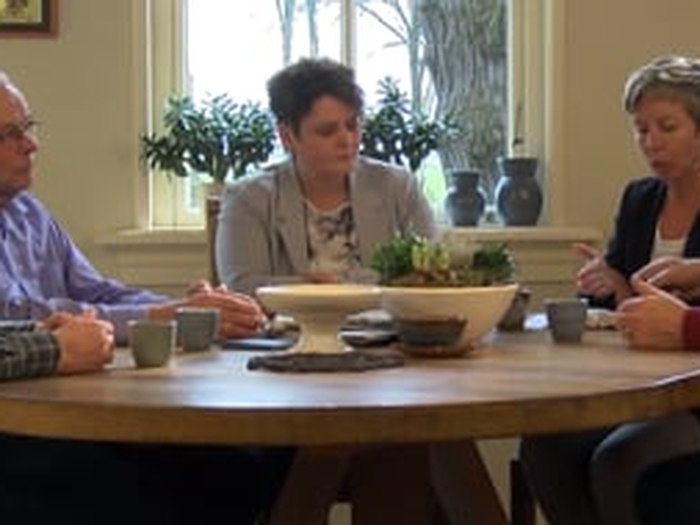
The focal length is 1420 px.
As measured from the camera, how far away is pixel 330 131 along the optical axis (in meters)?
2.70

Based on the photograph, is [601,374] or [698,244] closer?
[601,374]

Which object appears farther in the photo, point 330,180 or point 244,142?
point 244,142

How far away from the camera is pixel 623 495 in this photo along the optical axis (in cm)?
242

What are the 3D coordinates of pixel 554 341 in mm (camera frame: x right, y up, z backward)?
(293, -113, -2036)

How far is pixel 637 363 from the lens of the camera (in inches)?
69.5

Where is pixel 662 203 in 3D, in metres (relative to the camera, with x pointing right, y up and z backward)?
(0.59, 0.11, -2.65)

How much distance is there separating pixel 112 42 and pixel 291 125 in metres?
0.81

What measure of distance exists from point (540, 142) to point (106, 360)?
192 centimetres

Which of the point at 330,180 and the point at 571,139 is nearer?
the point at 330,180

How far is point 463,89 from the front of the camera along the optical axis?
3.55m

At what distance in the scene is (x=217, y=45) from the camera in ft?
11.7

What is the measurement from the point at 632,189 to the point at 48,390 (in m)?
1.46

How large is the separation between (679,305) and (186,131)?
164cm

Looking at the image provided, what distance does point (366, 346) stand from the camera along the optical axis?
199 cm

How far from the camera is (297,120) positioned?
2.73 m

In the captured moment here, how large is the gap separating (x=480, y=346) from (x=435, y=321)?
0.19 metres

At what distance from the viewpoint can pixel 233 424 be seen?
1.43m

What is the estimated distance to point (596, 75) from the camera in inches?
133

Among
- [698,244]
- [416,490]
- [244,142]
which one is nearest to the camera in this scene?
[416,490]

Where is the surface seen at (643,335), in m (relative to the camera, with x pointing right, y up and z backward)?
(0.40, -0.10, -1.92)

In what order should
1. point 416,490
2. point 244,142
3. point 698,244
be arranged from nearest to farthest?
1. point 416,490
2. point 698,244
3. point 244,142

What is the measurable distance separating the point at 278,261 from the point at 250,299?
0.37 m
